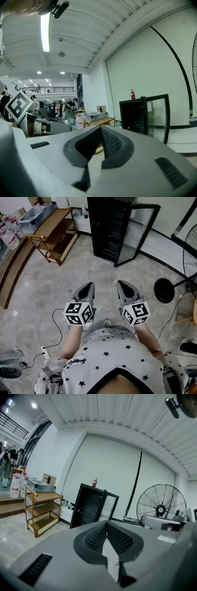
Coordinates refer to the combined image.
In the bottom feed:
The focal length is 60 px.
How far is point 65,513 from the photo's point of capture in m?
1.247

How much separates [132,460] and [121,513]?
1398 mm

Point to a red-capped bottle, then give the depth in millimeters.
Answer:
(95,483), 949 millimeters

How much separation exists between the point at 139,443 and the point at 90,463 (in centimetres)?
150.2

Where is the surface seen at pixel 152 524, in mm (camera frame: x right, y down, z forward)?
(142, 87, 107)

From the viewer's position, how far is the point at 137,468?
4.091 feet

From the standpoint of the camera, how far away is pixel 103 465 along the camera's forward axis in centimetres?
133.6

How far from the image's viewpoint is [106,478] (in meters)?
1.330

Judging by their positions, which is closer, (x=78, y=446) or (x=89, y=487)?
(x=89, y=487)

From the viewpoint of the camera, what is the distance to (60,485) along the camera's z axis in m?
1.326

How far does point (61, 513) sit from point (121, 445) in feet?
7.824

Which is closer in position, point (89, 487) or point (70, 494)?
point (89, 487)

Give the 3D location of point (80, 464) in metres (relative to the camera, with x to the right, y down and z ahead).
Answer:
(-0.482, -0.728, 1.400)

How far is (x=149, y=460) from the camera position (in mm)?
1203

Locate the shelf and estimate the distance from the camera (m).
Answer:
[83,514], 1.112 m

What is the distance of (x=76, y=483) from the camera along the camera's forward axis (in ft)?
4.623

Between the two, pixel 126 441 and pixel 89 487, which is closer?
pixel 89 487

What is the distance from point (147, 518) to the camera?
12.5 cm

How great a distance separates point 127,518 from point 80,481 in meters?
1.594
